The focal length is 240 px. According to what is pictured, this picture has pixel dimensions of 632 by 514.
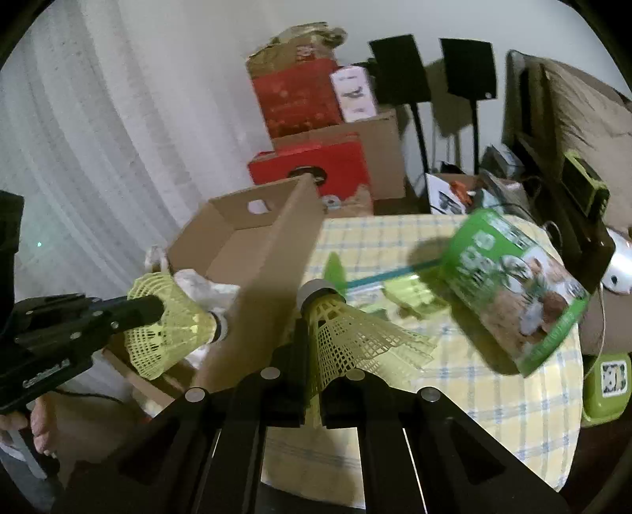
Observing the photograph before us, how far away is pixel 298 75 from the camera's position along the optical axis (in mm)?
517

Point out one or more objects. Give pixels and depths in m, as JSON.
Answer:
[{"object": "blue handle", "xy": [394, 274], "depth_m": 0.292}, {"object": "green cylindrical tube", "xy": [513, 289], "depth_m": 0.140}, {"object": "checked tablecloth", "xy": [493, 403], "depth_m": 0.147}]

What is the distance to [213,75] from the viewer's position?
43.2cm

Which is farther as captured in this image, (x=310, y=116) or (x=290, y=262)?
(x=310, y=116)

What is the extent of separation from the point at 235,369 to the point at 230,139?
494mm

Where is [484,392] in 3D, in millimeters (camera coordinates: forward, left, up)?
(161, -164, -122)

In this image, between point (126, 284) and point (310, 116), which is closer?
point (126, 284)

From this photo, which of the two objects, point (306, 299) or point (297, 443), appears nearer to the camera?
point (306, 299)

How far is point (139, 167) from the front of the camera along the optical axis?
1.170 feet

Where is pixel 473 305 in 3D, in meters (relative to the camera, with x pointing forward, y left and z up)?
(0.184, -0.149, -0.039)

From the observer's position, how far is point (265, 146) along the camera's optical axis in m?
0.674

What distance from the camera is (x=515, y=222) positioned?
0.917ft

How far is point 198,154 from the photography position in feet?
1.503

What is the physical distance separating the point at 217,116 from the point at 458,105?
888 mm

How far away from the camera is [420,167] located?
95.0cm

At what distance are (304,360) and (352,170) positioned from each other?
583mm

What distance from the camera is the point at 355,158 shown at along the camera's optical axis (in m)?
0.562

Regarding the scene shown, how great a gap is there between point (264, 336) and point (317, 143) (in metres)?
0.523
